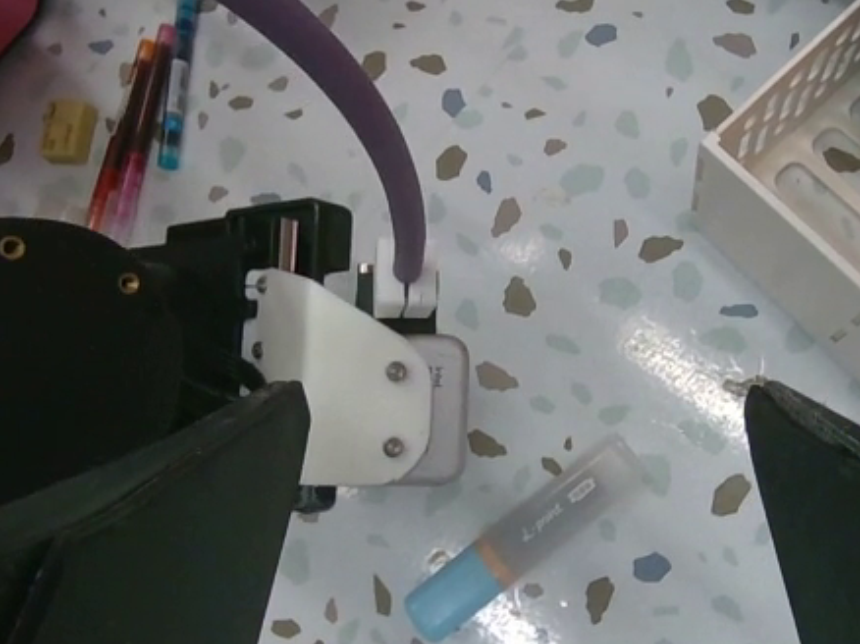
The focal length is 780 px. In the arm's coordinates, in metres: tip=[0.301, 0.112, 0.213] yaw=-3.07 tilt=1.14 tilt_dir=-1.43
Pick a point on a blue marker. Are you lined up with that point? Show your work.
Blue marker: pixel (181, 99)
Where the gripper would land, going straight down: (599, 459)
Offset right in the image ≈ -0.220 m
Offset up in the image ≈ 0.193 m
Image right, in the arm's axes = (cos(yaw), sin(yaw)) = (cos(-3.07), sin(-3.07)) = (-0.997, -0.072)
Image up, in the arm's axes = (-sin(yaw), cos(yaw)) = (0.072, -0.997)
Move = offset right * image right + offset up * image up = -0.220 * (-0.997, -0.072) + 0.193 * (0.072, -0.997) = (0.233, -0.177) m
New position = tip + move = (0.301, 0.112) + (0.233, -0.177) = (0.534, -0.065) m
Length of the move = sqrt(0.233^2 + (-0.177)^2) = 0.293 m
Lined up (within 0.02 m)? 0.293 >= 0.02, so no
